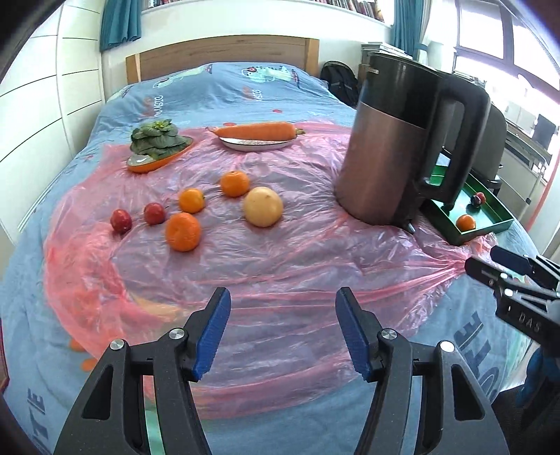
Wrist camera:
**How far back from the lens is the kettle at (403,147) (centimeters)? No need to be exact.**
21 centimeters.

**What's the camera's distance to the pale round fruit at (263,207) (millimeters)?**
260 millimeters.

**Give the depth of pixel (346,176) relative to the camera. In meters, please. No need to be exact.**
0.30 meters.

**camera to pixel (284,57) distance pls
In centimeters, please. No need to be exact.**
128 centimeters.

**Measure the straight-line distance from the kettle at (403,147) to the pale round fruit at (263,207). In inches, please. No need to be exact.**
7 inches.

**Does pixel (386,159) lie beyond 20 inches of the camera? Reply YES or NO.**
NO.

